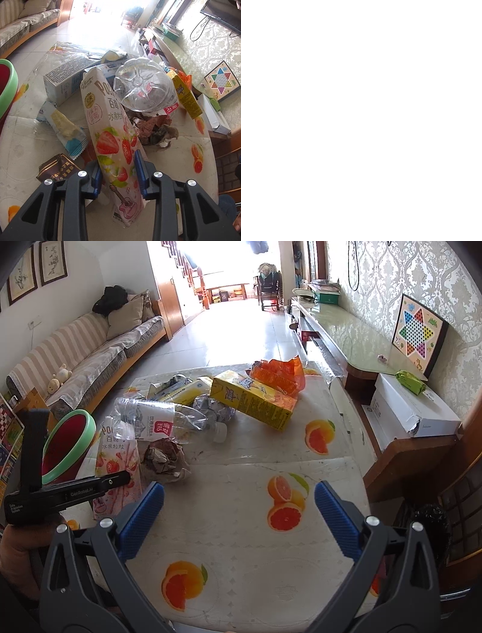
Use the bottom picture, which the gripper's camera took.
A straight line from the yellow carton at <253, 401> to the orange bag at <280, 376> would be 100 mm long.
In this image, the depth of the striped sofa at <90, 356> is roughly 1244 mm.
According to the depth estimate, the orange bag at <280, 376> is 325 mm from the camera.
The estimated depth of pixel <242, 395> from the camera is 266 mm.
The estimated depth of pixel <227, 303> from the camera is 3405 mm.
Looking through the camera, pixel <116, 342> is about 1236 mm away.
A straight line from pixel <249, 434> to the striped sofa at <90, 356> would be 1877 mm long.
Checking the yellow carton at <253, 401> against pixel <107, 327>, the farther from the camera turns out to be pixel <107, 327>.
